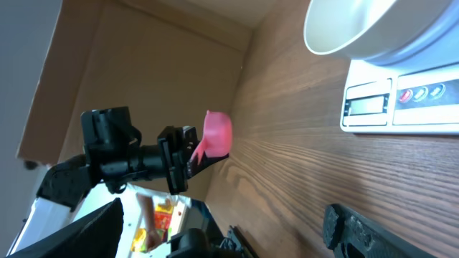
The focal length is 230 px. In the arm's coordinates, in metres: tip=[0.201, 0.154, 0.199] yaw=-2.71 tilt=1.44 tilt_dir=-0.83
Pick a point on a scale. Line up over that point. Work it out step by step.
Scale: pixel (400, 97)
Where the gripper would land: right of the image
Offset right in the image ≈ 0.021 m (measured in the arm's xy plane; from this camera angle, the point appears left of the landing spot)
Offset up in the image ≈ 0.158 m
Image right, in the arm's axes = (cos(yaw), sin(yaw)) = (cos(-2.71), sin(-2.71)) = (-0.908, -0.418)
Image up, in the arm's axes = (-sin(yaw), cos(yaw)) = (0.418, -0.908)
Move = offset right · image right + offset up · image up = 0.021 · (-0.908, -0.418) + 0.158 · (0.418, -0.908) = (0.047, -0.152) m
Goal = tip + move = (0.201, 0.154) + (0.047, -0.152) = (0.248, 0.002) m
Length of the move = √(0.047² + (-0.152)²) = 0.159 m
Lined up to begin with (within 0.02 m)? 0.159 ≥ 0.02, so no
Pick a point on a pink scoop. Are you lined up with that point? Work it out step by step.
Pink scoop: pixel (216, 143)
Where the gripper would land: right of the image
Offset right in the image ≈ -0.154 m
Offset up in the image ≈ 0.187 m
Image right, in the arm's axes = (cos(yaw), sin(yaw)) = (cos(-2.71), sin(-2.71)) = (-0.908, -0.418)
Image up, in the arm's axes = (-sin(yaw), cos(yaw)) = (0.418, -0.908)
Move = offset right · image right + offset up · image up = -0.154 · (-0.908, -0.418) + 0.187 · (0.418, -0.908) = (0.218, -0.105) m
Goal = tip + move = (0.201, 0.154) + (0.218, -0.105) = (0.419, 0.049) m
Length of the move = √(0.218² + (-0.105)²) = 0.242 m
Lined up (within 0.02 m)? 0.242 ≥ 0.02, so no
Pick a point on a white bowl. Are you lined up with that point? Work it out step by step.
White bowl: pixel (389, 28)
Where the gripper would land: right of the image
Offset right in the image ≈ 0.069 m (measured in the arm's xy plane; from this camera angle, the point appears left of the landing spot)
Offset up in the image ≈ 0.166 m
Image right, in the arm's axes = (cos(yaw), sin(yaw)) = (cos(-2.71), sin(-2.71)) = (-0.908, -0.418)
Image up, in the arm's axes = (-sin(yaw), cos(yaw)) = (0.418, -0.908)
Move = offset right · image right + offset up · image up = 0.069 · (-0.908, -0.418) + 0.166 · (0.418, -0.908) = (0.007, -0.180) m
Goal = tip + move = (0.201, 0.154) + (0.007, -0.180) = (0.208, -0.026) m
Length of the move = √(0.007² + (-0.180)²) = 0.180 m
Lined up (within 0.02 m)? 0.180 ≥ 0.02, so no
